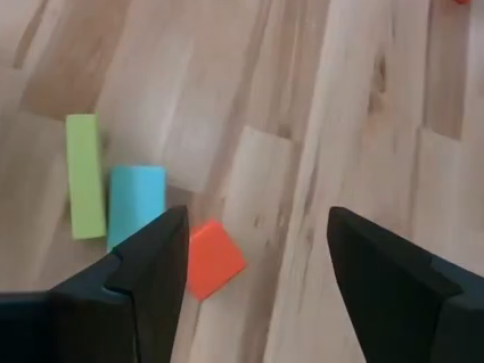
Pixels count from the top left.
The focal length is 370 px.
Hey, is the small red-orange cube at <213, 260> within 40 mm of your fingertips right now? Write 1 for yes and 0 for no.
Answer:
0
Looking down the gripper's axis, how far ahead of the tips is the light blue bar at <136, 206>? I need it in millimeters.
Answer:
80
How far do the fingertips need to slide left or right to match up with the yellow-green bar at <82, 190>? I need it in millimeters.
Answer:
84 to the left
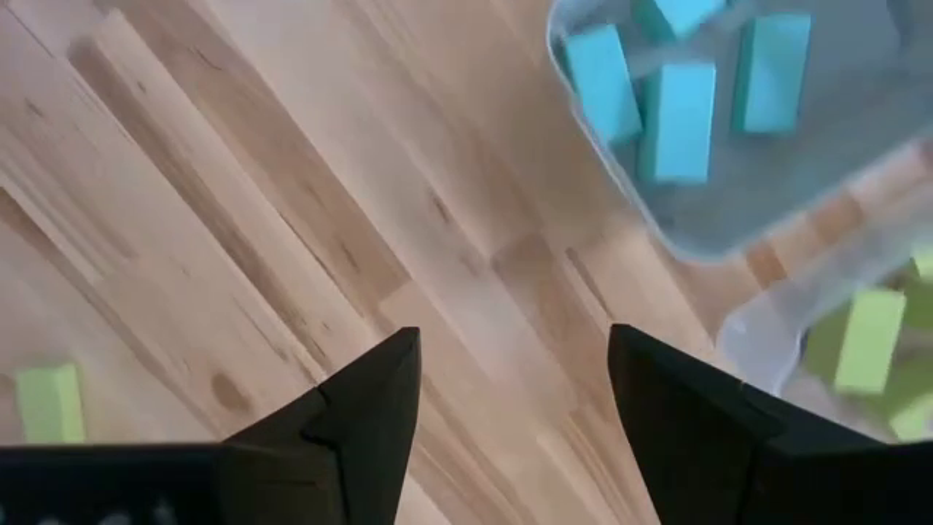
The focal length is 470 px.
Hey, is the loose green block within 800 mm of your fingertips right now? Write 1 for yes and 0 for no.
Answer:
1
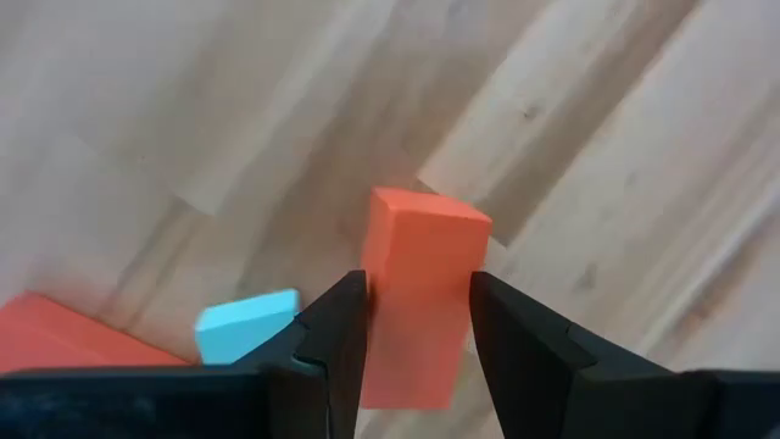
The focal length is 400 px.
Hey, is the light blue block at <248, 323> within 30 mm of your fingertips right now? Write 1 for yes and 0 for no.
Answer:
0
